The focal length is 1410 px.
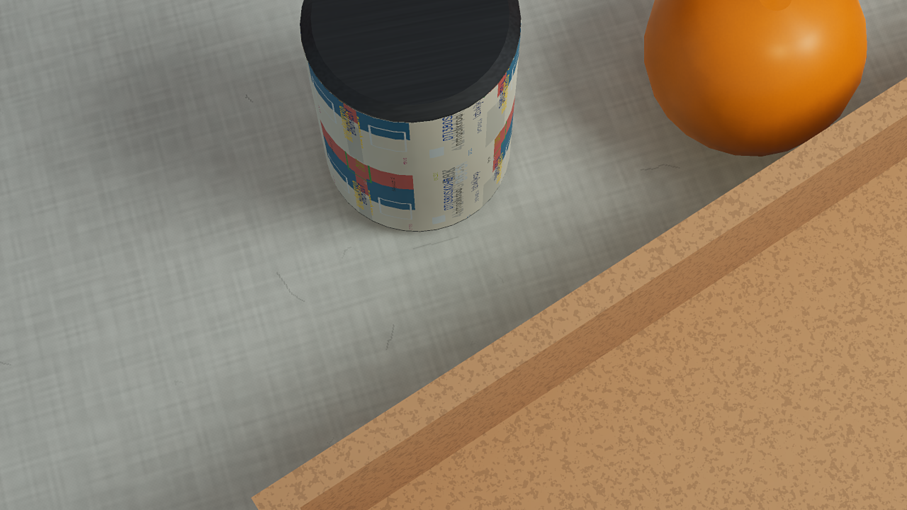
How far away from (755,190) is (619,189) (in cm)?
8.9

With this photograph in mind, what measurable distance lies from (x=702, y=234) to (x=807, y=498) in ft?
0.378

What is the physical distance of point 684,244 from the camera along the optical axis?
47.7 cm

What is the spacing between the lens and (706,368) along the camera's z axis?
53.7 cm

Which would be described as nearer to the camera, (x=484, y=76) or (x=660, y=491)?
(x=484, y=76)

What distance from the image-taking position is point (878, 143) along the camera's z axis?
1.663 feet

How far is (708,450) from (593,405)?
0.150 feet

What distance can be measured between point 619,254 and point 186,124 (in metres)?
0.184

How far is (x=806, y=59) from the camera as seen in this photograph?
0.505 metres

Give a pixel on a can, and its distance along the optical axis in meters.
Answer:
(414,103), 0.457 meters

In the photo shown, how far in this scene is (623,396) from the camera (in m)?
0.533

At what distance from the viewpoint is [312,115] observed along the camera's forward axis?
576 mm

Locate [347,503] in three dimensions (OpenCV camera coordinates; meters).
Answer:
(-0.037, 0.086, 0.488)

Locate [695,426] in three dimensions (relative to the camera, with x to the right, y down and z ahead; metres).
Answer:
(0.091, 0.064, 0.530)

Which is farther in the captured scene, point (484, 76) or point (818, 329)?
point (818, 329)

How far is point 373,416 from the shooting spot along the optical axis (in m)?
0.534

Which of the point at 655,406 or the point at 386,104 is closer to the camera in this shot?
the point at 386,104

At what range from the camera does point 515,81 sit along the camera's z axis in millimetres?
497
